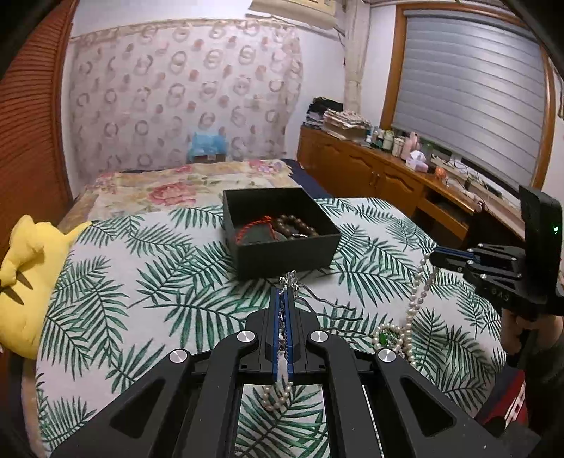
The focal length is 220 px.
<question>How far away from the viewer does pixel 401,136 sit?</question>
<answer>~160.0 cm</answer>
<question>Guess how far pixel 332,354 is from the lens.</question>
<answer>~6.8 cm</answer>
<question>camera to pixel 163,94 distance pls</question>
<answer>~137.9 cm</answer>
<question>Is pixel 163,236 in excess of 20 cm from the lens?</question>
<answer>Yes</answer>
